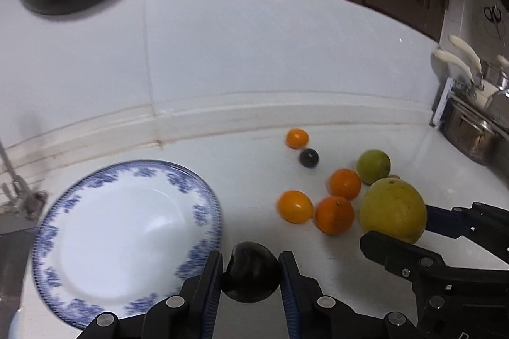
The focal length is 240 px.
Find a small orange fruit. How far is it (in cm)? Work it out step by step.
Pixel: (335, 215)
Opposite edges: (335, 196), (335, 235)
Apparent span = 235 - 196 = 39 px
Actual span ≈ 3.9 cm
Distance from the camera = focal length * actual span / apparent span = 240 * 3.9 / 39 = 24.0 cm
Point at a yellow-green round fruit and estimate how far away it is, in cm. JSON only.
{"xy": [393, 209], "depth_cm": 12.6}
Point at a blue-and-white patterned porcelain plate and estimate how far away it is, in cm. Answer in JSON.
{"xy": [118, 244], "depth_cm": 20.5}
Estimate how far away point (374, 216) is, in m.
0.136
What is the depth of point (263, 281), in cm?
10.1
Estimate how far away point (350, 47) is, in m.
0.335
